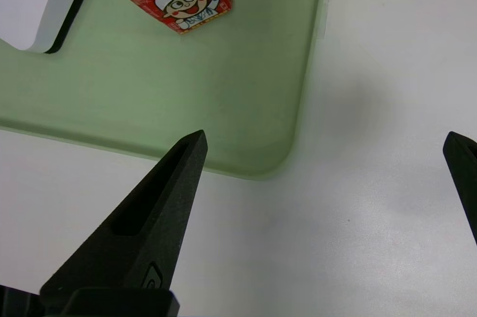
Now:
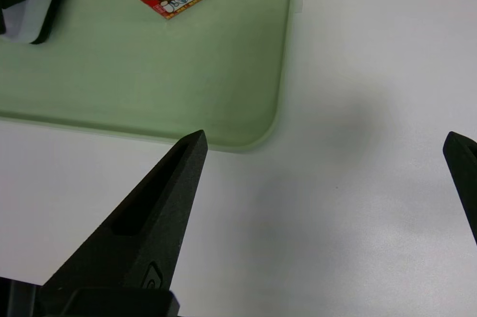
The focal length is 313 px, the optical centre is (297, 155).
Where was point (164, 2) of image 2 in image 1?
[179, 20]
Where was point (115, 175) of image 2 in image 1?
[122, 194]
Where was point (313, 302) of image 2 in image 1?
out of view
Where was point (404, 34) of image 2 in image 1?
[430, 68]
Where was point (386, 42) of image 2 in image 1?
[411, 75]
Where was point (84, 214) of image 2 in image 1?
[88, 232]
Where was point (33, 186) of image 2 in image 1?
[35, 200]
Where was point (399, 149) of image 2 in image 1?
[417, 185]
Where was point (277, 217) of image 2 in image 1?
[288, 247]
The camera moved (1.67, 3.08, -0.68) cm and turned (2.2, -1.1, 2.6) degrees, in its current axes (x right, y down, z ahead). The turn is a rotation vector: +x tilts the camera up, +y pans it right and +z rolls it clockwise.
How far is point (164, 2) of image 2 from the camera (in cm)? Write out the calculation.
Match in image 1: (179, 20)
Lens distortion: small
Corrected for the turn = (179, 20) rotated by (-2.2, 1.1, -2.6) degrees = (182, 40)
Disparity in y = 40 - 2 = 38 px
Pixels from centre = 40 - 155 = -115 px
Depth = (focal length * move down - pixels from centre * move ahead) / disparity = (313 * 3.08 - (-115) * (-0.68)) / 38 = (964.04 - 78.2) / 38 = 885.84 / 38 = 23.3 cm
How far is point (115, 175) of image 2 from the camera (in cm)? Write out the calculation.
Match in image 1: (122, 194)
Lens distortion: small
Corrected for the turn = (122, 194) rotated by (-2.2, 1.1, -2.6) degrees = (131, 214)
Disparity in y = 214 - 175 = 39 px
Pixels from centre = 214 - 155 = 59 px
Depth = (focal length * move down - pixels from centre * move ahead) / disparity = (313 * 3.08 - 59 * (-0.68)) / 39 = (964.04 - (-40.12)) / 39 = 1004.16 / 39 = 25.7 cm
